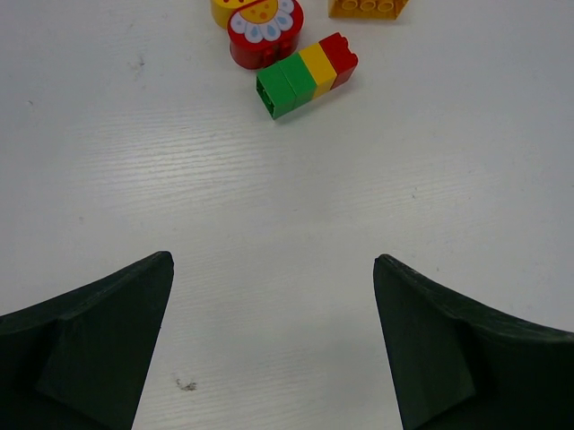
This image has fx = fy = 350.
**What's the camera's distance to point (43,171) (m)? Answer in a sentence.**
The picture puts point (43,171) at a depth of 0.283m.

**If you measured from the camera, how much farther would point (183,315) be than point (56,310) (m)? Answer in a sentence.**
From the camera, point (183,315) is more distant than point (56,310) by 0.202m.

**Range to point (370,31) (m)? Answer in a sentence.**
Measured from the camera, point (370,31) is 0.317m away.

